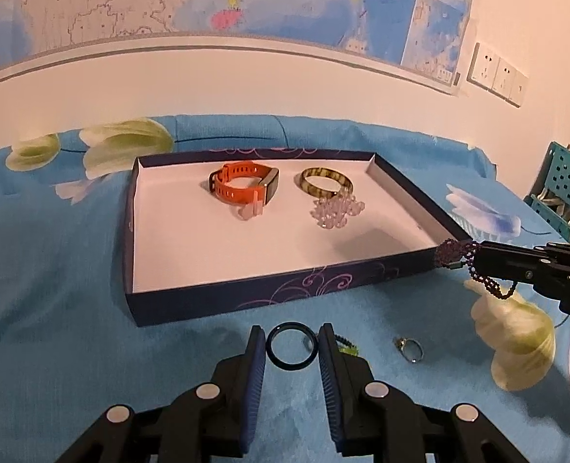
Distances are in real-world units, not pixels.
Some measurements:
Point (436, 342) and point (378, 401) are 15.1 cm apart.
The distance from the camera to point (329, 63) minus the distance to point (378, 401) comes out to 30.9 cm.
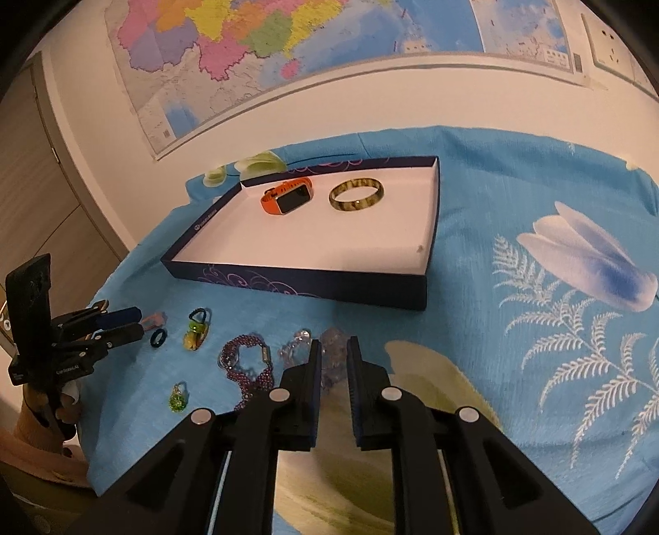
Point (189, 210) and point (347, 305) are 45.1 cm apart.
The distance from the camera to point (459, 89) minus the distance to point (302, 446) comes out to 15.6 cm.
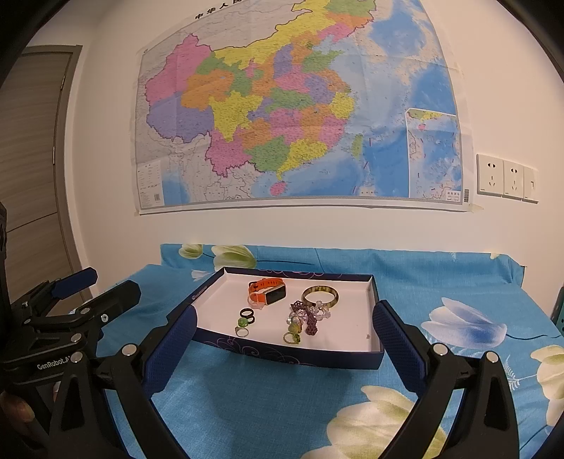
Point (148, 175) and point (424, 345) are 72.9 cm apart.
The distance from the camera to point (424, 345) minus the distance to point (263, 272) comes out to -35.2 cm.
